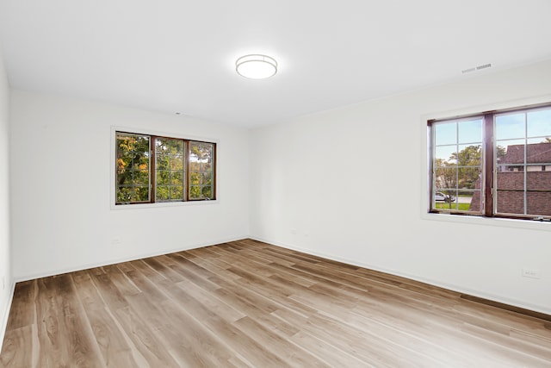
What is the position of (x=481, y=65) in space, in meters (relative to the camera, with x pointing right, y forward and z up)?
(2.20, 2.84, 1.27)

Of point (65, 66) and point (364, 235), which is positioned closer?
point (65, 66)

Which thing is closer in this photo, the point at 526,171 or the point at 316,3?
the point at 316,3

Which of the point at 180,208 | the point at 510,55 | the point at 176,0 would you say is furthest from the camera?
the point at 180,208

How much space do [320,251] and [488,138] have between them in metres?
2.95

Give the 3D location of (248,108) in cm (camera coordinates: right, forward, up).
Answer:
(-46, 455, 130)

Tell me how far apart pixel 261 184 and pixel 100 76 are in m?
3.61

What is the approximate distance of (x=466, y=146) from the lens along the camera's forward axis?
3377 millimetres

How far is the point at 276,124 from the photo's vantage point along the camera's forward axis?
18.6 feet

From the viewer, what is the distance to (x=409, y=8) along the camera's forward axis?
1.93 metres

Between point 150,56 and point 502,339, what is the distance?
13.7ft

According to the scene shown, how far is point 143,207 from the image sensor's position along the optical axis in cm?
466

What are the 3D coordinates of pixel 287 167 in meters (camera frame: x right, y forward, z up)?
(0.24, 5.45, 0.33)

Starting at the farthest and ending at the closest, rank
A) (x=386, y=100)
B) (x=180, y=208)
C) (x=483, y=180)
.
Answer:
1. (x=180, y=208)
2. (x=386, y=100)
3. (x=483, y=180)

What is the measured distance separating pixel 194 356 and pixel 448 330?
7.37ft

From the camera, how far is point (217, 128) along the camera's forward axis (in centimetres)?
569

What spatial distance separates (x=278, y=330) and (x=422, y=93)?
3395 mm

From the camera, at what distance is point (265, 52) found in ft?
8.46

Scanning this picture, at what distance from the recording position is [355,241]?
14.1 ft

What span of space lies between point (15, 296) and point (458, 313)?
194 inches

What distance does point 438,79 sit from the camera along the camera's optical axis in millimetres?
3262

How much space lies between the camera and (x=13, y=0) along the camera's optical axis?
1.84m
